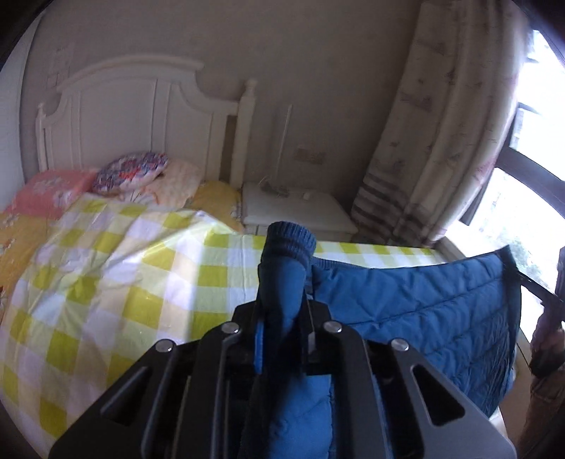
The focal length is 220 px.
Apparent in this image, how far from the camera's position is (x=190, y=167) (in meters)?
1.03

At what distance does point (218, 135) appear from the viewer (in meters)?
1.01

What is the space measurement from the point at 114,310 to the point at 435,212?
3.004 feet

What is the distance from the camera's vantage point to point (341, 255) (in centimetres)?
54.9

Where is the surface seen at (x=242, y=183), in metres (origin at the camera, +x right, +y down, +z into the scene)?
(-0.217, -0.278, 1.196)

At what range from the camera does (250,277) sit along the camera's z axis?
0.42 m

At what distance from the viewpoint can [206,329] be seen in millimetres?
303

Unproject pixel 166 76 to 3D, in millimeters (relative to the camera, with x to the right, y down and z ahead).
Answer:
(-577, -787, 774)

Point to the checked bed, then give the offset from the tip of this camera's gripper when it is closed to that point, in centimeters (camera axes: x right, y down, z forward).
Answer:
[105,282], offset (-27.2, 4.3, 12.1)

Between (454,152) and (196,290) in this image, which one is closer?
(196,290)

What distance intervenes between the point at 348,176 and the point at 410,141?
49.0 cm

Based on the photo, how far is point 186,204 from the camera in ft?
2.77

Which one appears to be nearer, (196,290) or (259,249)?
(196,290)

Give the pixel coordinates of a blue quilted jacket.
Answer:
(424, 304)

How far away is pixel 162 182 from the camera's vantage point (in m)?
0.81

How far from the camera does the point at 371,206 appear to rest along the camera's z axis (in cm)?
103.1

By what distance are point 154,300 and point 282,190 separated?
97.4 centimetres

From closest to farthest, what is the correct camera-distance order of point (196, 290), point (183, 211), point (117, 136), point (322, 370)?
1. point (322, 370)
2. point (196, 290)
3. point (183, 211)
4. point (117, 136)

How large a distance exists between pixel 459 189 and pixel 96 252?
99.5 cm
